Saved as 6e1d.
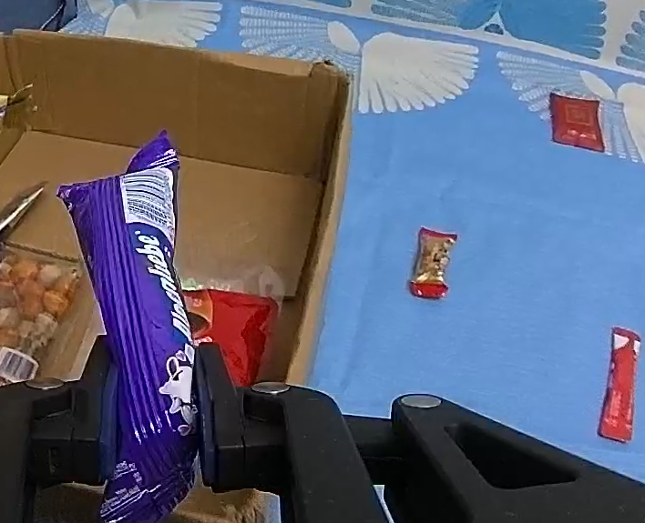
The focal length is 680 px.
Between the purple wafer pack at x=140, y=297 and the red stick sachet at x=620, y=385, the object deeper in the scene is the red stick sachet.
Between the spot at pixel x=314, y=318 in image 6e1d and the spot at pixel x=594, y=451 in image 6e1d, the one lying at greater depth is the spot at pixel x=594, y=451 in image 6e1d.
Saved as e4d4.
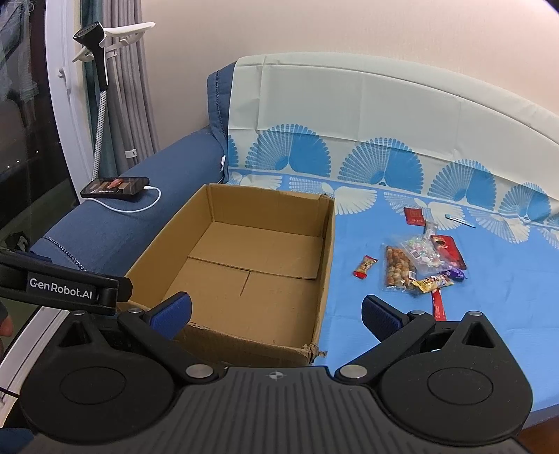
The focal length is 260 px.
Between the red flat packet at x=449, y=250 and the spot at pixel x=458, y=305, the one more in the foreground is the spot at pixel x=458, y=305.
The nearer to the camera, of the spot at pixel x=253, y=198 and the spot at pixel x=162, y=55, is the spot at pixel x=253, y=198.
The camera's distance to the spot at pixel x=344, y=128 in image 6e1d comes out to 43.1 centimetres.
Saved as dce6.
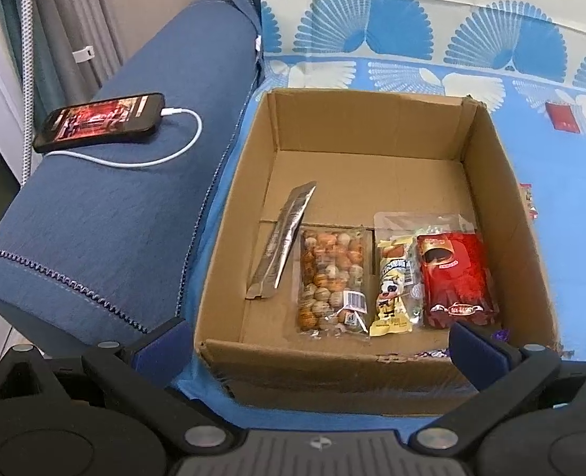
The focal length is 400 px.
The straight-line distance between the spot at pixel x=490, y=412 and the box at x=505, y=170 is 37.4 centimetres.
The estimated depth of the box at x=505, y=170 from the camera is 37.1 centimetres.
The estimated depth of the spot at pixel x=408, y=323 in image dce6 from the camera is 34.6 centimetres.
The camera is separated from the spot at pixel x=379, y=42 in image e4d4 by 66.3 centimetres.
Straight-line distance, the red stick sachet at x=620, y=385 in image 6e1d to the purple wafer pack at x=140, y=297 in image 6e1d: 42.7 centimetres.
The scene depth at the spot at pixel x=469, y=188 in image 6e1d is 59.4 centimetres.
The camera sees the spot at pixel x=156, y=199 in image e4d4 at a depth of 50.0 centimetres.
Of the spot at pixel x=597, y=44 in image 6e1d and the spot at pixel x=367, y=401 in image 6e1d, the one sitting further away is the spot at pixel x=597, y=44 in image 6e1d.
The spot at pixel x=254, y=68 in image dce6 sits 67.5 centimetres from the camera.
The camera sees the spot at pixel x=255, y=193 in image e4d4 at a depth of 54.9 centimetres.
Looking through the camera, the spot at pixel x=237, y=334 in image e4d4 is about 37.4 centimetres away.
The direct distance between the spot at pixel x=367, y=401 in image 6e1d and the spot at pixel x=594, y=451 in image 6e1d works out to 16.2 centimetres.
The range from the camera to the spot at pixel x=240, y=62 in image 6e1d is 48.2 centimetres.
